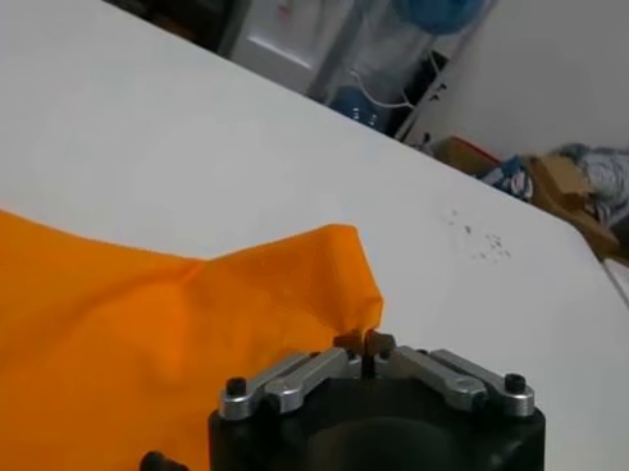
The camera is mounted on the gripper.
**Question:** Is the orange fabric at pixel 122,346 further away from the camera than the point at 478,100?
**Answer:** No

